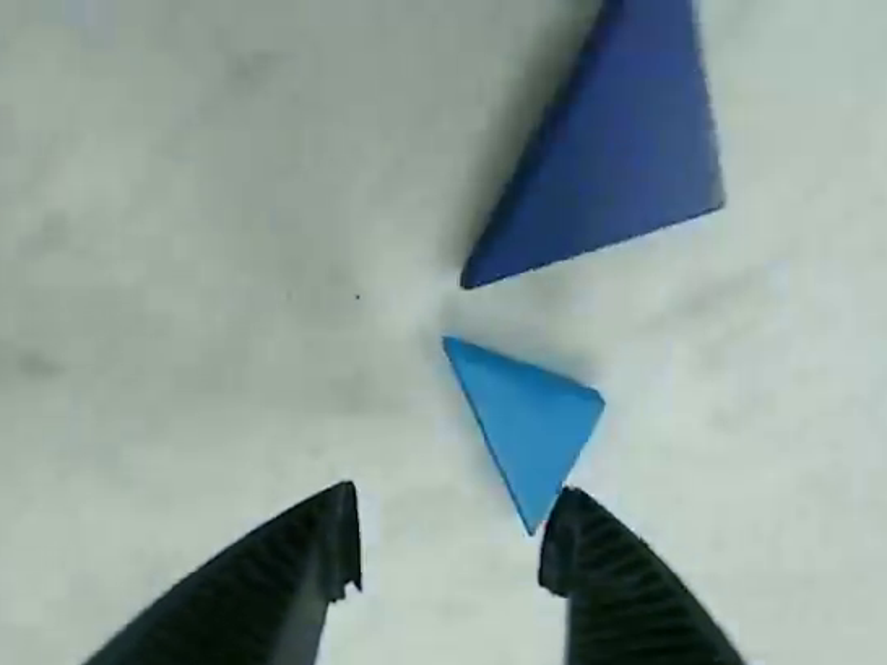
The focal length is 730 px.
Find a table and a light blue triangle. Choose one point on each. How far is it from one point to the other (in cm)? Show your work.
Table: pixel (106, 244), depth ≈ 14.0 cm
Light blue triangle: pixel (527, 420), depth ≈ 15.1 cm
Offset in the image plane ≈ 8.9 cm
Depth offset = 15.1 − 14.0 = 1.1 cm
Total distance = √(offset in the image plane² + depth offset²) = √(8.9² + 1.1²) = 9.0 cm
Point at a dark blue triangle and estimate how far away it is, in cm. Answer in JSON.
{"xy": [616, 155], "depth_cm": 12.8}
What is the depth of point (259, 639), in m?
0.091
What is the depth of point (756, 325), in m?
0.148
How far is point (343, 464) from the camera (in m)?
0.160
